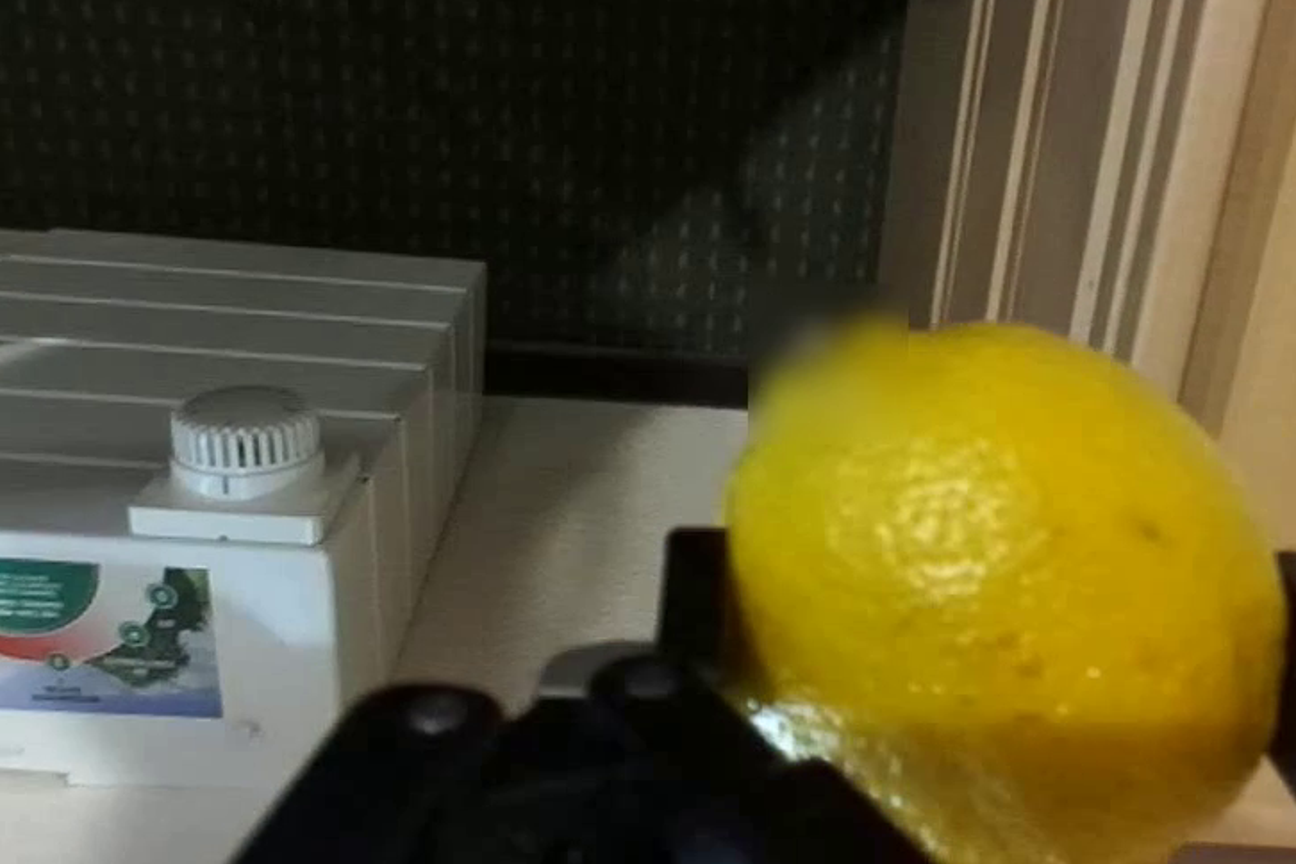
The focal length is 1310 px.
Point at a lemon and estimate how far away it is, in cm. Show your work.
Location: (1009, 591)
Edges: (738, 606), (1282, 606)
Apparent size = 1282 - 738 = 544 px
True size ≈ 6.1 cm
Distance from the camera = focal length · true size / apparent size = 1310 · 6.1 / 544 = 14.7 cm
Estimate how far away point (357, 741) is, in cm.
10.9
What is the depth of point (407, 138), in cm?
110.0
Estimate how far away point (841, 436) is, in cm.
14.4
